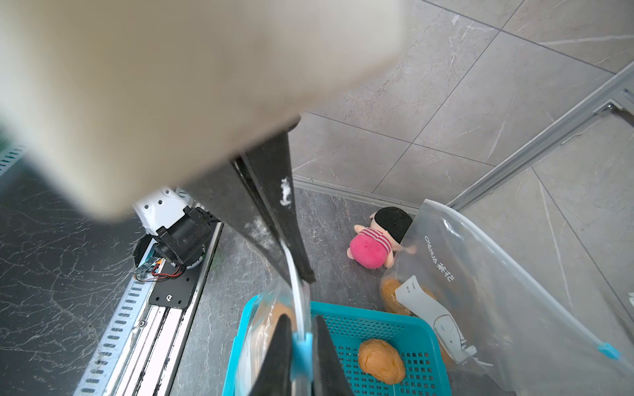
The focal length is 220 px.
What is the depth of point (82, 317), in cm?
37.9
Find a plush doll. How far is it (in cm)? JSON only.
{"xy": [375, 244], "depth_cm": 52.2}
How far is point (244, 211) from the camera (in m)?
0.09
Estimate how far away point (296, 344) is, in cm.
7.9
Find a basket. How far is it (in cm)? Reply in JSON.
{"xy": [355, 325], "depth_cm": 41.7}
